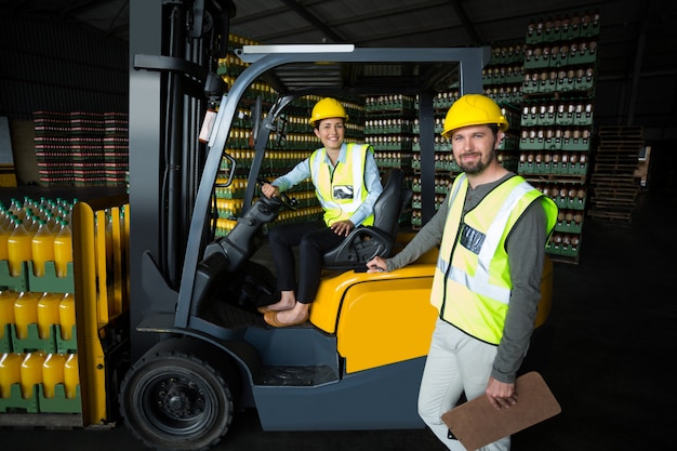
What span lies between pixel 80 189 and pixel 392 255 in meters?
21.3

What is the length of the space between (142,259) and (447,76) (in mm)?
2583

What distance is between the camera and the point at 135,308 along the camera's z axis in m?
2.85

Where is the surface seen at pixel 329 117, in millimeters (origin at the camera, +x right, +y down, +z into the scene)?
(-69, -806, 3012)

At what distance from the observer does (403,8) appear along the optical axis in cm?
1597

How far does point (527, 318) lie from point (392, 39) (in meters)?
20.2

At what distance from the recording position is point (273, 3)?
16.3 metres

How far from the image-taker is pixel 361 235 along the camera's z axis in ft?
9.71

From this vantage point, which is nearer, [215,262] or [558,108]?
[215,262]

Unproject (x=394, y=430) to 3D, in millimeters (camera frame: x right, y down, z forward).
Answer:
(423, 1561, 3068)

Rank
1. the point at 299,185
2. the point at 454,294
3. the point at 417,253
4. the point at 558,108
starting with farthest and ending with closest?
the point at 299,185, the point at 558,108, the point at 417,253, the point at 454,294

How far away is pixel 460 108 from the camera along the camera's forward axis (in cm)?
184

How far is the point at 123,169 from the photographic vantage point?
21.7 m

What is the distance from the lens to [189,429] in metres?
2.78

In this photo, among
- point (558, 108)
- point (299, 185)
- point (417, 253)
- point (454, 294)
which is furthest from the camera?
point (299, 185)

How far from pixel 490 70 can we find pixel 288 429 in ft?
36.1

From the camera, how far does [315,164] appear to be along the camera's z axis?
3271 millimetres

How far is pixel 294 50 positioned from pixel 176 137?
42.9 inches

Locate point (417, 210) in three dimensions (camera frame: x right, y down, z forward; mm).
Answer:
(2249, -428, 11430)

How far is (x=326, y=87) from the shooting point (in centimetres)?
351

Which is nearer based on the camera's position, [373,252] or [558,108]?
[373,252]

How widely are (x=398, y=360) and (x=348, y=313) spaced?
1.47 feet

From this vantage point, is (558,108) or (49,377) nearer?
(49,377)
